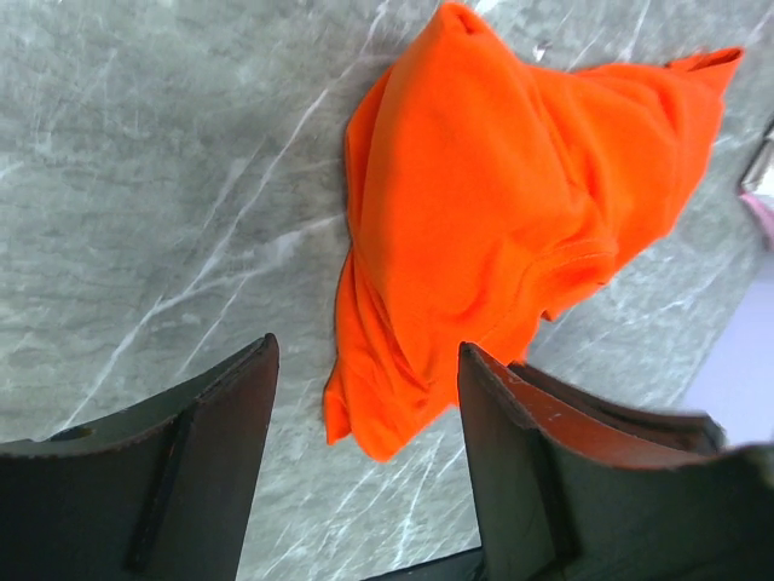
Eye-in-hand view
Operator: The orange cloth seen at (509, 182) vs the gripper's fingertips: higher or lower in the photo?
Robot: higher
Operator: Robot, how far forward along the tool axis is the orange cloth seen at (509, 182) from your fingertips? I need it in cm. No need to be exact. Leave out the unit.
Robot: 9
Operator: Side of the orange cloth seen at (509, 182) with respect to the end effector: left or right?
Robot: right
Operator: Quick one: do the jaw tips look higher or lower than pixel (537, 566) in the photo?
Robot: higher
